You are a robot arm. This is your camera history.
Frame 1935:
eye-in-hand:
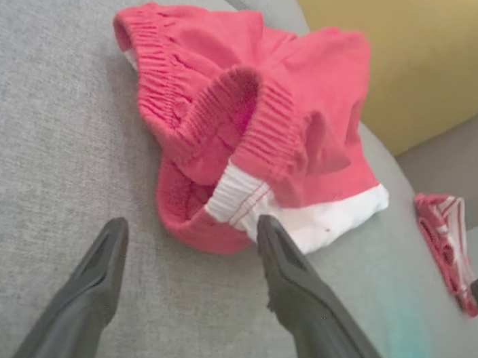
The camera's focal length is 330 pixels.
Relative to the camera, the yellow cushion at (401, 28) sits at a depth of 76.6 centimeters.
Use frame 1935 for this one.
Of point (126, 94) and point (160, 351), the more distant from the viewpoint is point (126, 94).
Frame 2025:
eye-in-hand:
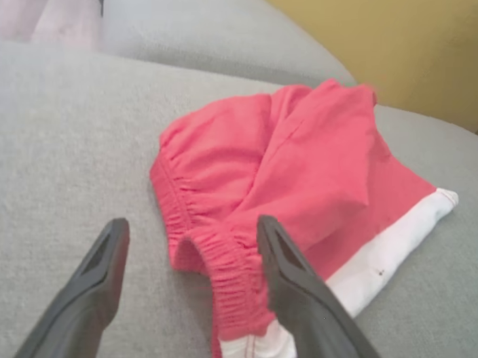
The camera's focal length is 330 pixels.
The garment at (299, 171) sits 23.3 centimeters from the camera.
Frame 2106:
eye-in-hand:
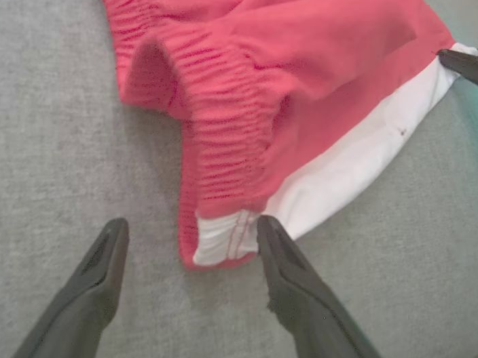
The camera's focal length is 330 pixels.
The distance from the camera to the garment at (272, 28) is 9.6 centimeters.
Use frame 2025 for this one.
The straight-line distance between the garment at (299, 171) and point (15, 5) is 178.5 centimeters.
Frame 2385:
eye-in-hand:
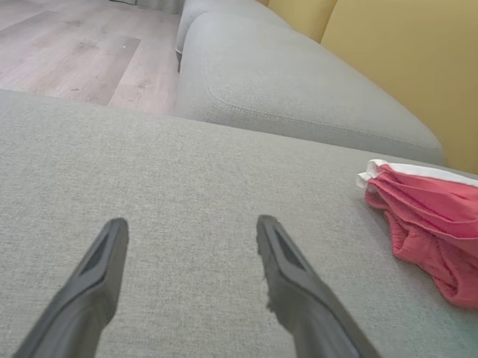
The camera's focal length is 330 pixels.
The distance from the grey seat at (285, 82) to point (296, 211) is 51.3 centimeters.
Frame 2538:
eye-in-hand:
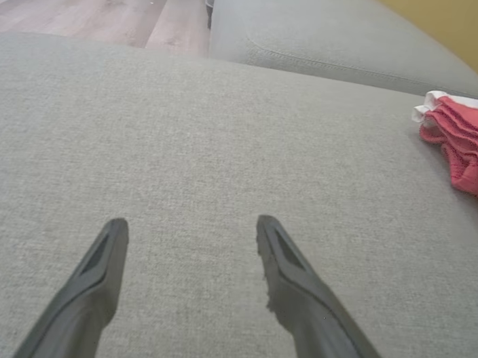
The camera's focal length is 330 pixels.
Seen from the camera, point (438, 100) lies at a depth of 31.2 centimeters.
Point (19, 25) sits 130.6 centimeters from the camera.
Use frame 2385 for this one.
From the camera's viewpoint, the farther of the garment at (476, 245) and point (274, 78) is point (274, 78).
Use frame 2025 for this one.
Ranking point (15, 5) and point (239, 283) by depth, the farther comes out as point (15, 5).
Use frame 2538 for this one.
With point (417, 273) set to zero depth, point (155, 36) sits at 131.8 centimeters.
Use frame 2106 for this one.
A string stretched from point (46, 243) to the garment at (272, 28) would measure 9.2 centimeters.
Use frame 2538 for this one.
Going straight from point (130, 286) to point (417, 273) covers 16.9 centimeters.
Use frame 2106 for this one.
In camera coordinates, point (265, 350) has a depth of 12.8 centimeters.
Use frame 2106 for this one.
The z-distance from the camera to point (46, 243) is 9.4 centimeters.
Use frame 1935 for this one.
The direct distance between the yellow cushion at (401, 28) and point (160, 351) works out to 83.9 centimeters.
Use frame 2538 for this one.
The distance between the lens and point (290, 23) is 70.7 centimeters.
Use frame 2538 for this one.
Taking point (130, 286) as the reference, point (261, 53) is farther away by 48.7 centimeters.
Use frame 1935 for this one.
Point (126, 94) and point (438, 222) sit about 48.2 centimeters from each other.
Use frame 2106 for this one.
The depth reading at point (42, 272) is 9.1 centimeters.
